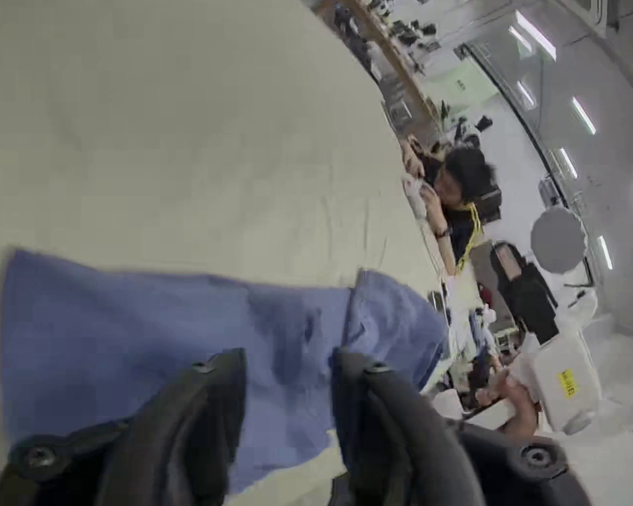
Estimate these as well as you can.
> What margin of depth does the spot at pixel <415, 30> have over the spot at pixel <444, 276>?
1: 2.480 metres
2: 3.932 metres
3: 0.987 metres
4: 1.564 metres
1
> Estimate the camera's range to the spot at pixel <385, 70>.
1: 15.338 metres
2: 2.020 metres
3: 3.970 metres
4: 7.804 metres
3
> Would you say the spot at pixel <451, 201> or the spot at pixel <279, 272> is farther from the camera?
1: the spot at pixel <451, 201>
2: the spot at pixel <279, 272>
1
> From the camera's point of view, how much farther is the spot at pixel <488, 29> than the spot at pixel <173, 240>?
1: 1.979 metres
2: 4.337 metres
3: 9.508 metres
4: 0.903 metres
2
